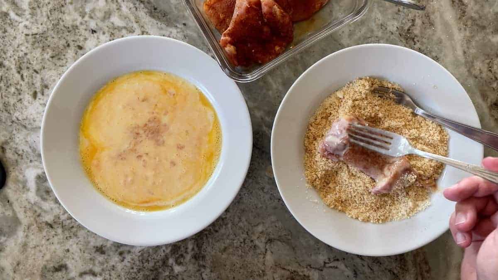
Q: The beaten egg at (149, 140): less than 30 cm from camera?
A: No.
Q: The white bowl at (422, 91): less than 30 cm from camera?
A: No.
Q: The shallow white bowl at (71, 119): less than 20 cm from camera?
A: No.
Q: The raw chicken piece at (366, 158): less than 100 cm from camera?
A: Yes.
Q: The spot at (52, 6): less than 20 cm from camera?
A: No.
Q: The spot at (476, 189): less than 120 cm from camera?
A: Yes.
